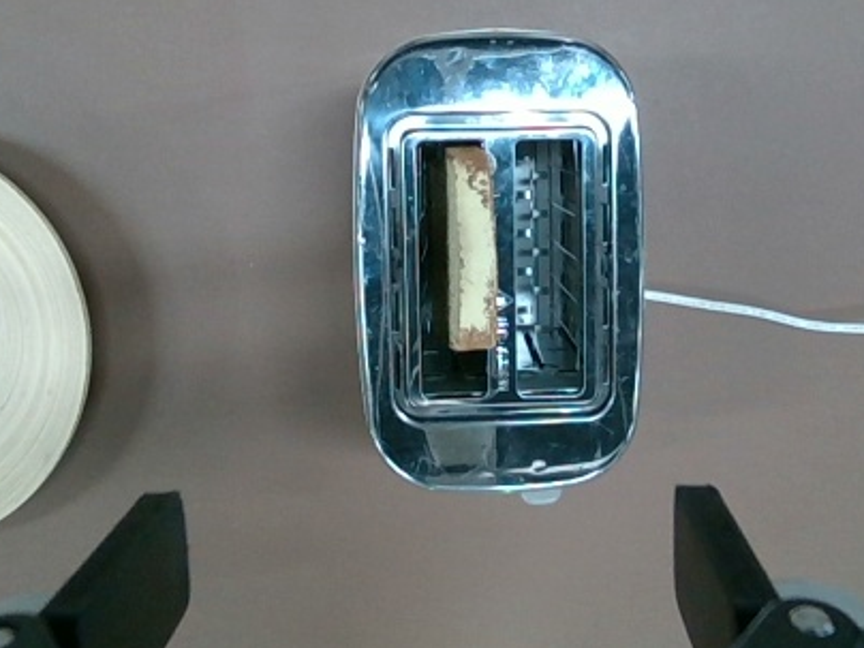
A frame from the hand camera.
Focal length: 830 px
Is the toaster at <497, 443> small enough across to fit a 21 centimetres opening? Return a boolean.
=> True
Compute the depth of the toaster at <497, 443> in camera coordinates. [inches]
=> 17.9 inches
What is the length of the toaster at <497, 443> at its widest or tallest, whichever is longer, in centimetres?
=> 25.1 centimetres
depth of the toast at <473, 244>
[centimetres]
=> 45.3 centimetres
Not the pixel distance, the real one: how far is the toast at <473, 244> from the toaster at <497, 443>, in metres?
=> 0.110 metres
